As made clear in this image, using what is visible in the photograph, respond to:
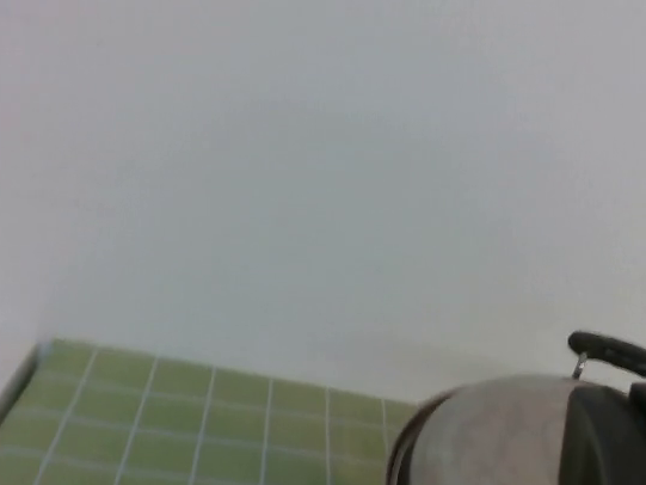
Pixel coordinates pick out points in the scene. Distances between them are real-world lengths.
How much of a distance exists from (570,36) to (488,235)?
155mm

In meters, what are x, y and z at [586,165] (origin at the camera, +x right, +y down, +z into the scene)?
(0.192, -0.056, 0.524)

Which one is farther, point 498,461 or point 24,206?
point 24,206

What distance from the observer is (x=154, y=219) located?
0.561 m

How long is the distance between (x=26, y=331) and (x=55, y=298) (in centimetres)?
4.4

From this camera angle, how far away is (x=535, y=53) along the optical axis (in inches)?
19.28

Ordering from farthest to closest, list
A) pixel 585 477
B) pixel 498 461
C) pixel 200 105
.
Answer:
pixel 200 105, pixel 498 461, pixel 585 477

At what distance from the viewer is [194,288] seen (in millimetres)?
587

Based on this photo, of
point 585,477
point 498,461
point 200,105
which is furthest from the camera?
point 200,105

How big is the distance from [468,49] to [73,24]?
0.879 feet

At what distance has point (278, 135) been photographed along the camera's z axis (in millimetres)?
525

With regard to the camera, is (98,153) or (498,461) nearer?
(498,461)

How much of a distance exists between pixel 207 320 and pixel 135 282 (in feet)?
0.215

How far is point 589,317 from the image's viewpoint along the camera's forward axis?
23.02 inches

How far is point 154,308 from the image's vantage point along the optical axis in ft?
1.961

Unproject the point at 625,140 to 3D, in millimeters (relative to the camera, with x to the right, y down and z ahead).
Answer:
(215, -73, 513)

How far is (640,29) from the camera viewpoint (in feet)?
1.556

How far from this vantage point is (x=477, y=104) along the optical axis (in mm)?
507

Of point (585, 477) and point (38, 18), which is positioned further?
point (38, 18)

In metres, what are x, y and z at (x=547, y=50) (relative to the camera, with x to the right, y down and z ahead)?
(0.151, -0.129, 0.488)

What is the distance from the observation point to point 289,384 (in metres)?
0.630

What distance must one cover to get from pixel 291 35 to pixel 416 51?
3.35 inches

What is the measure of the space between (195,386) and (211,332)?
1.82 inches
